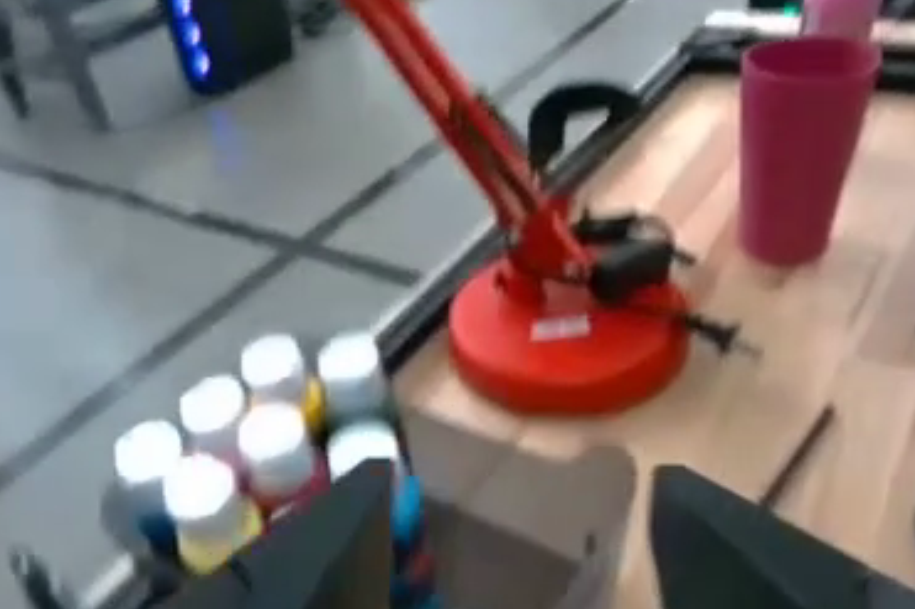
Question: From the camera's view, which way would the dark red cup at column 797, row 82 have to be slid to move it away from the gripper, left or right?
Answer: right

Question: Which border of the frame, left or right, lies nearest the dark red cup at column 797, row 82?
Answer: right

